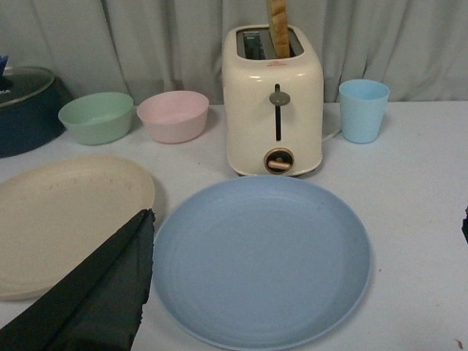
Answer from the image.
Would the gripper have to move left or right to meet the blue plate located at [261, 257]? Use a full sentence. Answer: With respect to the fingers, the blue plate located at [261, 257] is located on the left.
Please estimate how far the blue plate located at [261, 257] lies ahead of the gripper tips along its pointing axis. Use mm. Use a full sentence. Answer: Projected onto the approach axis, the distance from the fingertips to the blue plate located at [261, 257] comes to 207 millimeters.
